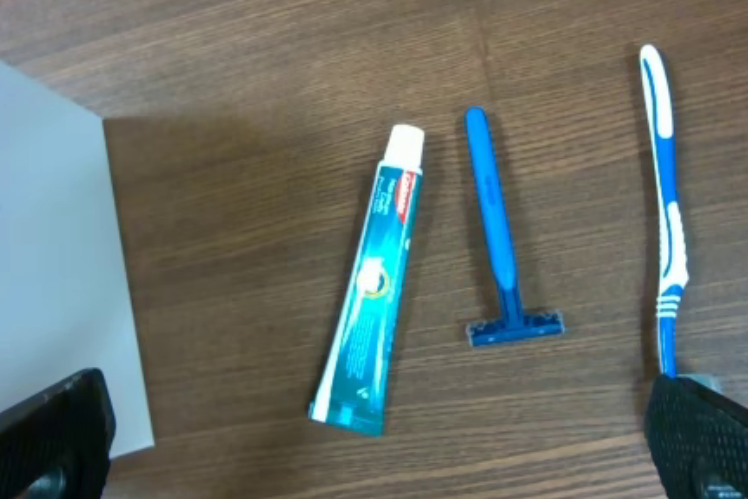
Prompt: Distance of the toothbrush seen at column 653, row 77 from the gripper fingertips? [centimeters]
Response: Approximately 23 cm.

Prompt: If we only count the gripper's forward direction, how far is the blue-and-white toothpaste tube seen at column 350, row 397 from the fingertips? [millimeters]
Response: Something like 122 mm.

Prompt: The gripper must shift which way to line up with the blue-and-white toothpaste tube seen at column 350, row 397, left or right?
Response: Left, I think.

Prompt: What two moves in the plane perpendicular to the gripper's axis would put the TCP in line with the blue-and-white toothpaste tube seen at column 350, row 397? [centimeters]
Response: It's 2 cm left and 12 cm down in the gripper's frame.

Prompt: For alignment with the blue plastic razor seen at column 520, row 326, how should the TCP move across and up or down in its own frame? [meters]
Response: In the end effector's frame, pointing the fingers straight at the blue plastic razor seen at column 520, row 326 calls for a shift of 0.06 m right and 0.08 m down.

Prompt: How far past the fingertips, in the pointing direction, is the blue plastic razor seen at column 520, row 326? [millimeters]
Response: Looks like 129 mm.

